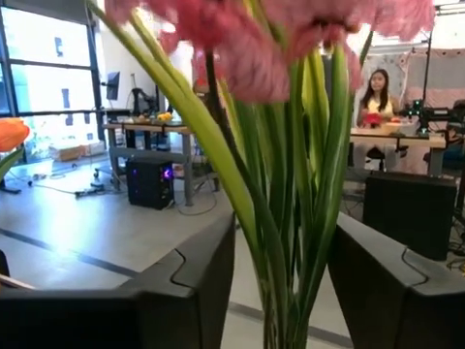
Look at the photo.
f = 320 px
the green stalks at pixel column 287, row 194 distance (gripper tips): 2 cm.
